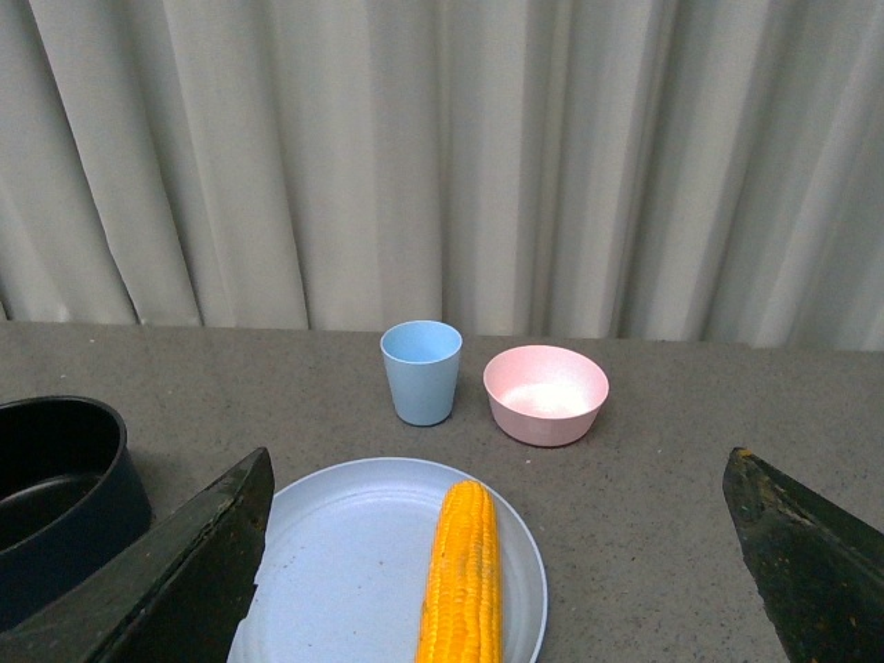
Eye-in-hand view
depth from camera for the corn at <462, 578>
In centimeters, please.
The depth is 33.8 cm.
Point the gripper at the corn at <462, 578>: going by the camera picture, up or down?
Move the hand down.
